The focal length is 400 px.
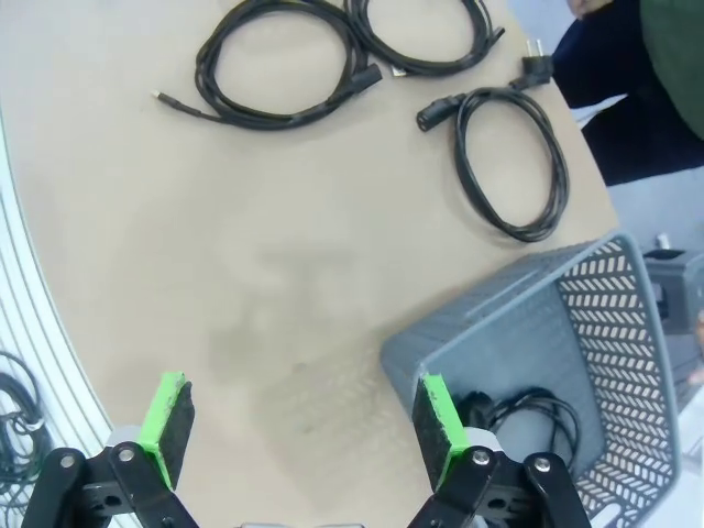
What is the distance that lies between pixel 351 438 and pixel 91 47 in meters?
0.481

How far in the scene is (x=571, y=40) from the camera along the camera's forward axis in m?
0.627

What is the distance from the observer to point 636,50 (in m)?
0.473

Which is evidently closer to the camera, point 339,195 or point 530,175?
point 339,195

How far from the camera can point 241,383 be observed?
33.5cm

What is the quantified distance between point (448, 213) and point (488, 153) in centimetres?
8.2

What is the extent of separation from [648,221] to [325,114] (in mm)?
1746

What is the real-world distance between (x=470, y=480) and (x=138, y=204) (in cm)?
34.6

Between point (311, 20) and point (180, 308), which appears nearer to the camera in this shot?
point (180, 308)

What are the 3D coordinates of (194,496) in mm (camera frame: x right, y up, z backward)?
(-152, -213, -323)

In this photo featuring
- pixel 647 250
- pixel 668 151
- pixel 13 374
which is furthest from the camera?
pixel 647 250

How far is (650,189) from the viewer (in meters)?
1.459

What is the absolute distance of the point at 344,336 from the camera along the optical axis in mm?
352

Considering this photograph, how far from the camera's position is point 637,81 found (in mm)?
522

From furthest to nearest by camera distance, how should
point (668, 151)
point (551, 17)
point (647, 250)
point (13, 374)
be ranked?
point (647, 250) → point (551, 17) → point (668, 151) → point (13, 374)

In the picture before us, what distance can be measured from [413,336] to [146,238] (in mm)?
246

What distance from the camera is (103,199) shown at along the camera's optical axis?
0.316 meters

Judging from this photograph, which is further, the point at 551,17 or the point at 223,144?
the point at 551,17

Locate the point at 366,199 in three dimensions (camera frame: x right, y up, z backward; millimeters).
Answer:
(13, 67, -359)

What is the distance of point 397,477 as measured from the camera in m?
0.358

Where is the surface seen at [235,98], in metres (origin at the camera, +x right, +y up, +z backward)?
(-0.109, 0.164, -0.339)

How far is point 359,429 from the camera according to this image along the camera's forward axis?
0.353 meters

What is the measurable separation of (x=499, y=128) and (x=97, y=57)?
433 millimetres
